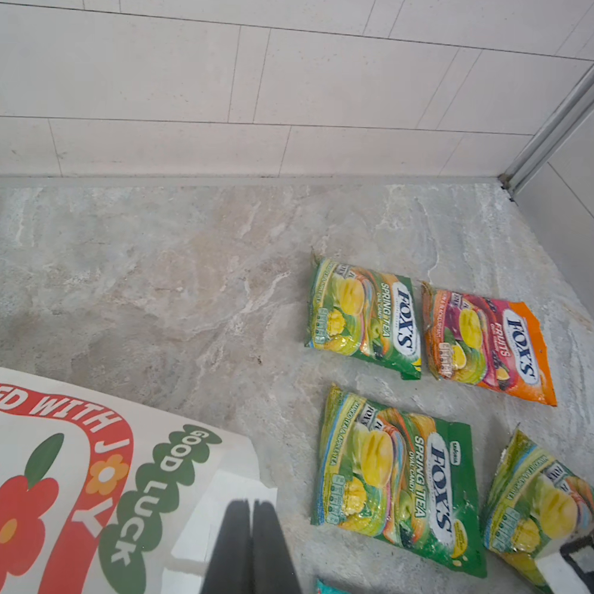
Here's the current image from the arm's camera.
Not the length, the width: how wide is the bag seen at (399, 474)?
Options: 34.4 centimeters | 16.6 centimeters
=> 16.6 centimeters
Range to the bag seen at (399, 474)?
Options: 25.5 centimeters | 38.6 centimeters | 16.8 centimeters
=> 38.6 centimeters
